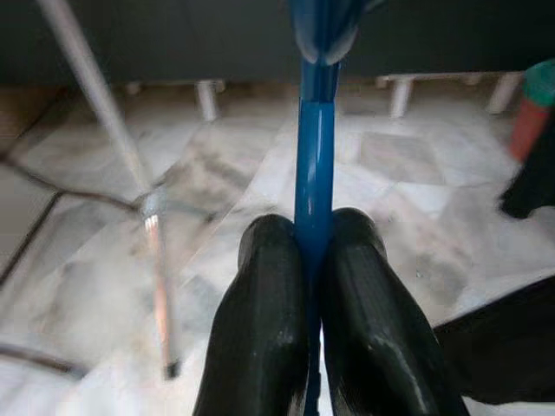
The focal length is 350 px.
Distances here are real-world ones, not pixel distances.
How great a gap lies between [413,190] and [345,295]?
110.3cm

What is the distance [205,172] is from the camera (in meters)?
1.184

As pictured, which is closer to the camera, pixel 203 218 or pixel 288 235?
pixel 288 235

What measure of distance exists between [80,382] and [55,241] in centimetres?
43.5

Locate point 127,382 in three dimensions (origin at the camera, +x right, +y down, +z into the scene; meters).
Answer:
(-0.334, 0.379, 0.755)

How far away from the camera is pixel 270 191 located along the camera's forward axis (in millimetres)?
1115

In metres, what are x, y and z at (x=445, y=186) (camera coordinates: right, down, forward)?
(0.510, -0.065, 1.096)

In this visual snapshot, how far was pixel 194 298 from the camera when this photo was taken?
2.876ft

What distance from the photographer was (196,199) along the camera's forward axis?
1101 millimetres

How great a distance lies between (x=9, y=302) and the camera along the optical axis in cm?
89.0

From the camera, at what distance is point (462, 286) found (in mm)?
872

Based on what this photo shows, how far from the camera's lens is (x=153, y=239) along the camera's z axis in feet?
2.255

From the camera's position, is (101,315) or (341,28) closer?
(341,28)

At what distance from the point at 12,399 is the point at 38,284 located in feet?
0.908

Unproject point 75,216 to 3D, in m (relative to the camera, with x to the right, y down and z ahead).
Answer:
(-0.637, 0.027, 1.074)

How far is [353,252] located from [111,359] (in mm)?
889

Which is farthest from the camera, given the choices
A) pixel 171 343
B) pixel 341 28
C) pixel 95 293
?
pixel 95 293

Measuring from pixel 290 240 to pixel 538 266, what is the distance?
105.9 cm

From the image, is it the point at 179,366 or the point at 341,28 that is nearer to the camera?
the point at 341,28

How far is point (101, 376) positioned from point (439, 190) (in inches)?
40.63

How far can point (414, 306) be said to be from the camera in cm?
6.4

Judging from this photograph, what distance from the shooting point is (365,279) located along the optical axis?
0.066m

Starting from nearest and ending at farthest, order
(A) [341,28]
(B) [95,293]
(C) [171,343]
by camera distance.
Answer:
(A) [341,28]
(C) [171,343]
(B) [95,293]
